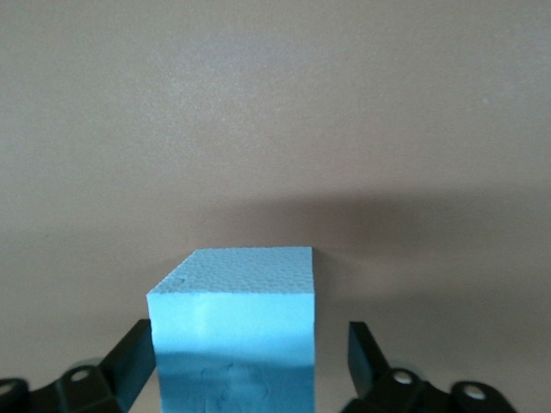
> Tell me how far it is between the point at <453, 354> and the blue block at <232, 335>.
12.4 cm
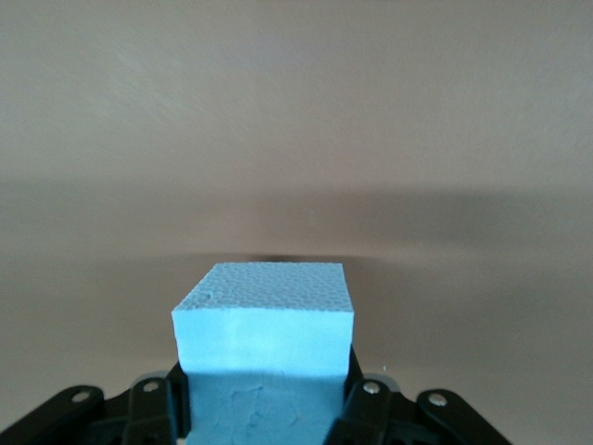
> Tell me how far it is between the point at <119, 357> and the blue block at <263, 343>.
15.1 cm
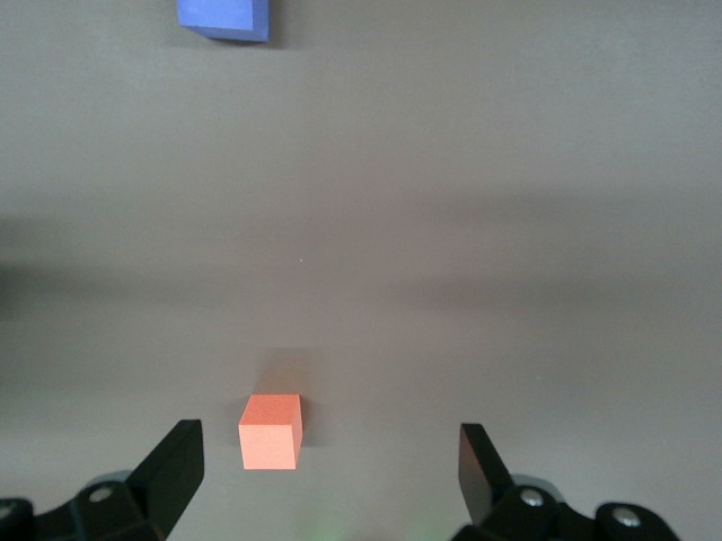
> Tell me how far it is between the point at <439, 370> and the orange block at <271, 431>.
20.6 cm
